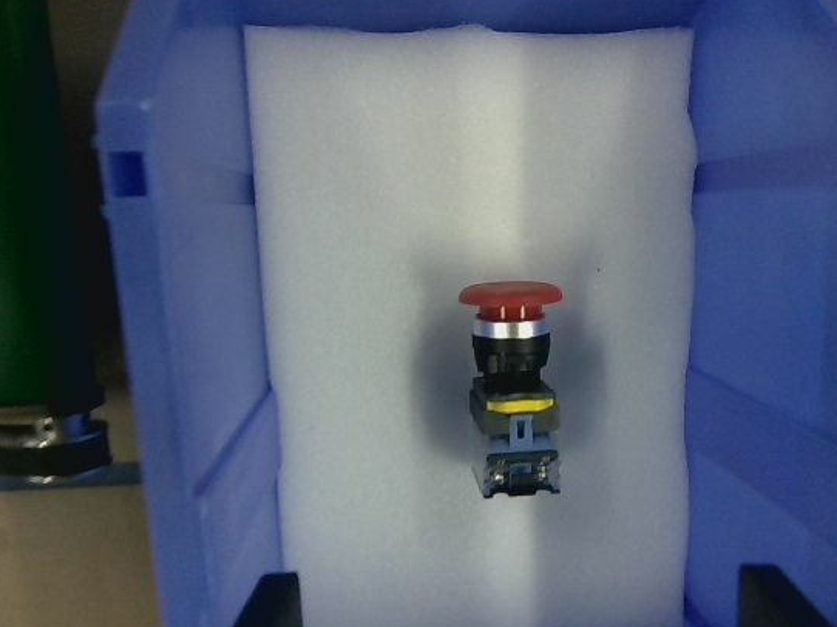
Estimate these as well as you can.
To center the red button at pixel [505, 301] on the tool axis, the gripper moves 0.004 m right and 0.055 m up.
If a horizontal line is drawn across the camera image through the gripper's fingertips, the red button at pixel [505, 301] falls above it.
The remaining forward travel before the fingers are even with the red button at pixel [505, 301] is 0.112 m.
